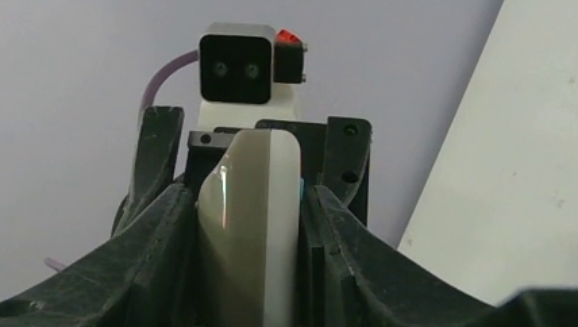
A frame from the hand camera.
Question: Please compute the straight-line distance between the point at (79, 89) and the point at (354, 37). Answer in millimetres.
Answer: roughly 353 mm

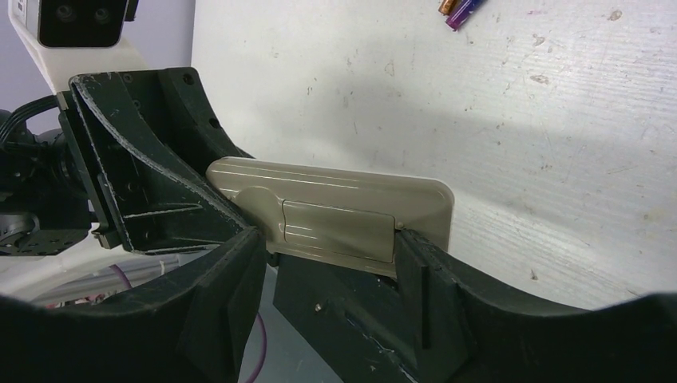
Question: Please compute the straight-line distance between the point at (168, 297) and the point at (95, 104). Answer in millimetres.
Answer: roughly 144 mm

